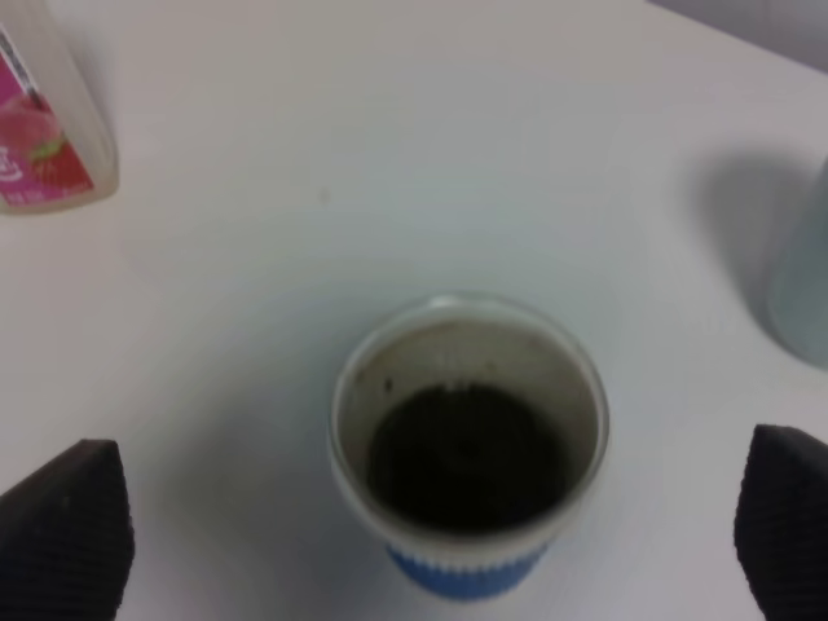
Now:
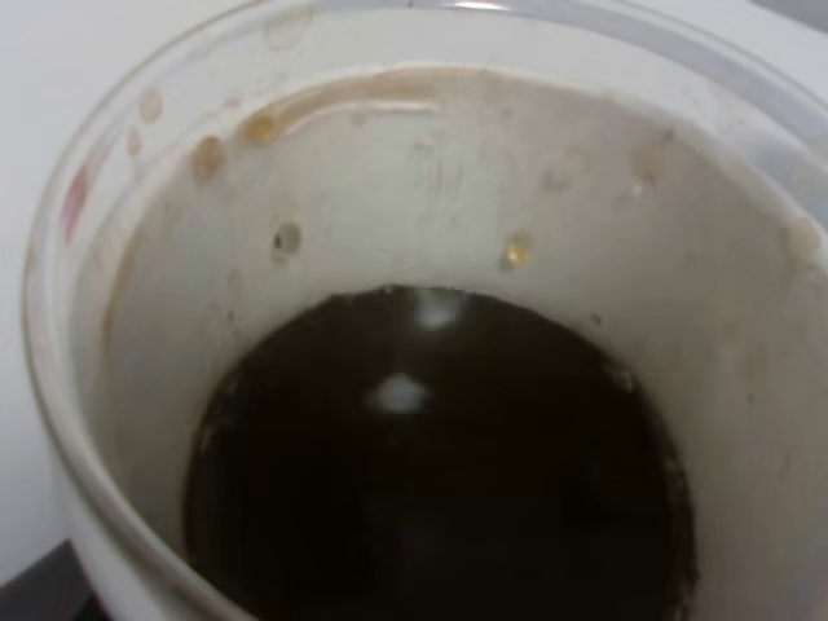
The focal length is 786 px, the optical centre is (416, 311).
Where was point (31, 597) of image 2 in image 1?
on the gripper
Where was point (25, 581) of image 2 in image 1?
on the gripper
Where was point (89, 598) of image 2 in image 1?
on the gripper
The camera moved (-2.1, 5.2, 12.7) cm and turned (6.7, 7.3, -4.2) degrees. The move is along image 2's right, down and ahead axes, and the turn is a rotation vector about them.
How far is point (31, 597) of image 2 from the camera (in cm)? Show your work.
In image 1: it moves with the camera, so can't triangulate
Estimated depth ≈ 8.1 cm
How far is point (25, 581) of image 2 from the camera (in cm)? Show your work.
In image 1: it moves with the camera, so can't triangulate
Estimated depth ≈ 8.4 cm
